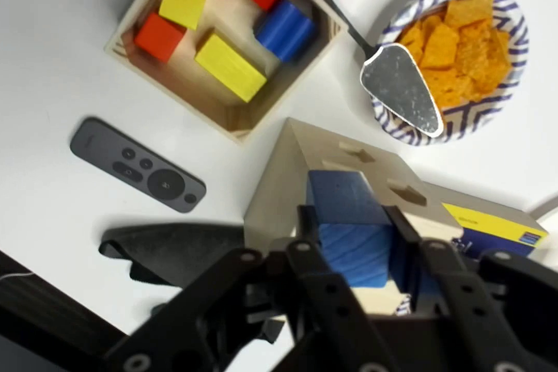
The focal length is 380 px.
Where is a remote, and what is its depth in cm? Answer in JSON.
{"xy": [102, 146], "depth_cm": 37.8}
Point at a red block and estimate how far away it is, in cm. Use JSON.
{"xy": [160, 35], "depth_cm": 30.1}
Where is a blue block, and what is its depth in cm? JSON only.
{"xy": [357, 230], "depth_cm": 15.2}
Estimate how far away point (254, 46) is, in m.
0.34
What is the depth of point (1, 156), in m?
0.38
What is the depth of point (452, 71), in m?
0.37
